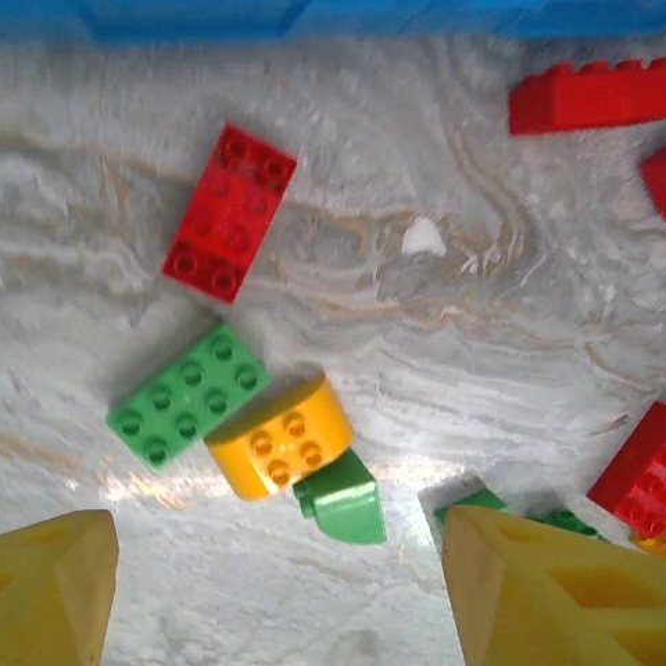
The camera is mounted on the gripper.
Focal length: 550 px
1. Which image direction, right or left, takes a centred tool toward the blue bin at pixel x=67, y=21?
left
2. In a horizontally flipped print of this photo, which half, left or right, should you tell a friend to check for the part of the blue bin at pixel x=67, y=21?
right
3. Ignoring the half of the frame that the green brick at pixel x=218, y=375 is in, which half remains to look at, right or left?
right
